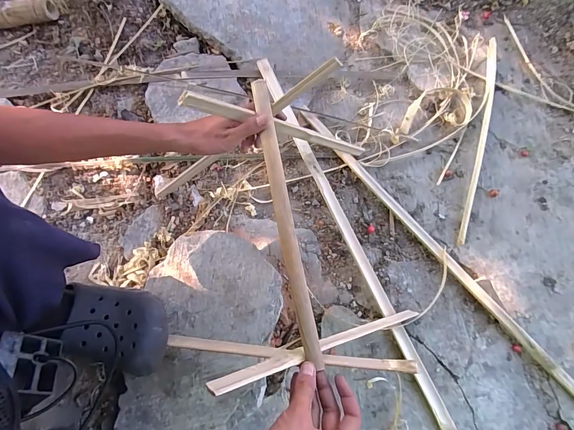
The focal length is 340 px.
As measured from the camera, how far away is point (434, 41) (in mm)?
821

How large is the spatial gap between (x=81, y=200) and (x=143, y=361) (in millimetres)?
359

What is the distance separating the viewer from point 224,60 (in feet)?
2.435

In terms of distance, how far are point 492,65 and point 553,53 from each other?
16.5cm

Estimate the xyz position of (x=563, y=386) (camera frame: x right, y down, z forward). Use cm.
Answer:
(47.3, 29.3, 62.8)

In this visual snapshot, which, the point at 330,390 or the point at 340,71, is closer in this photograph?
the point at 330,390

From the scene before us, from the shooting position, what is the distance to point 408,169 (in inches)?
29.08

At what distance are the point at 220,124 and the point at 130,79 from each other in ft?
1.265

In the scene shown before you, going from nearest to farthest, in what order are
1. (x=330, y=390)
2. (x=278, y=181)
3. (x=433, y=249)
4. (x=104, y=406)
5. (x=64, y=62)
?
(x=330, y=390)
(x=278, y=181)
(x=104, y=406)
(x=433, y=249)
(x=64, y=62)

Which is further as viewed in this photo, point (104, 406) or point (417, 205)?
point (417, 205)

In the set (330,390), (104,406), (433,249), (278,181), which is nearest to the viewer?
(330,390)

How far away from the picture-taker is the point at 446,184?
29.11 inches

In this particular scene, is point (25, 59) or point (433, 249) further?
point (25, 59)

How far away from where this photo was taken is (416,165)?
29.22 inches

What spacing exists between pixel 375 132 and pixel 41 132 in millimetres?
605

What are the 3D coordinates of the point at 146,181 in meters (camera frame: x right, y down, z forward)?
(-0.297, -0.071, 0.692)

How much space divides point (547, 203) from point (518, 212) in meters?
0.069

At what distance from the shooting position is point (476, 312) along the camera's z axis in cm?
67.1

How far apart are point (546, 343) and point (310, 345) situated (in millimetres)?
496

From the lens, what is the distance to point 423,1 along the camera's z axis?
858mm

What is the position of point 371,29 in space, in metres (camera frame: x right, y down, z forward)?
(0.203, -0.451, 0.818)

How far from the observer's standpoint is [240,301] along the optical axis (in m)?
0.572

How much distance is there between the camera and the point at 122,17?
738mm
